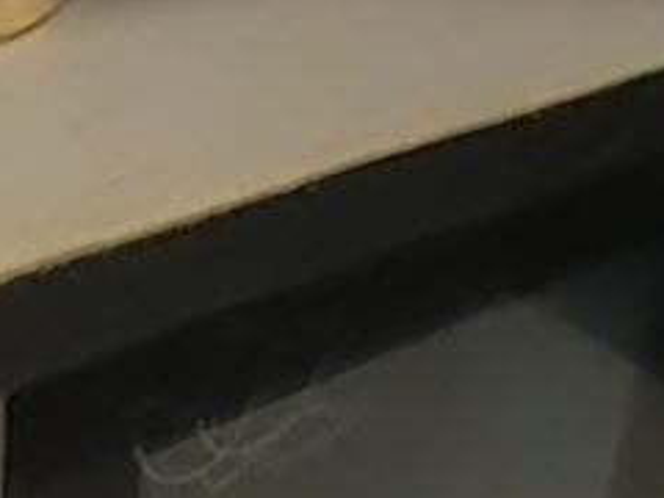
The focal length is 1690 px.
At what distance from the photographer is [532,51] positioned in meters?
0.50

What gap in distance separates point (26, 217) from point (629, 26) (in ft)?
0.75

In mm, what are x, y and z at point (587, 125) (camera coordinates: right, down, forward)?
(83, -40, 547)

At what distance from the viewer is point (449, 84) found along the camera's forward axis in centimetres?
46.5

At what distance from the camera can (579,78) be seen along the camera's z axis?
0.49 meters

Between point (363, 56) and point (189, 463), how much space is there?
13.4cm

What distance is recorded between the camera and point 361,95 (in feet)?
1.50

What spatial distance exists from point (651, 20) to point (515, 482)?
8.99 inches

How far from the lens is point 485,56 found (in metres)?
0.49

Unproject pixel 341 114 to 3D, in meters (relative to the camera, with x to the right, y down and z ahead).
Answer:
(0.003, -0.035, 0.444)

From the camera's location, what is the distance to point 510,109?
0.45m

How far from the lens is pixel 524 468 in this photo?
0.69 metres

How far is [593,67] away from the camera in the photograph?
0.50 metres

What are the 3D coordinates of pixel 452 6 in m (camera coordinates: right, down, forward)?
(0.037, -0.075, 0.520)

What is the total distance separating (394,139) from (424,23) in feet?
0.23

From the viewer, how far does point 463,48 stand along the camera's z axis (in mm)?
490
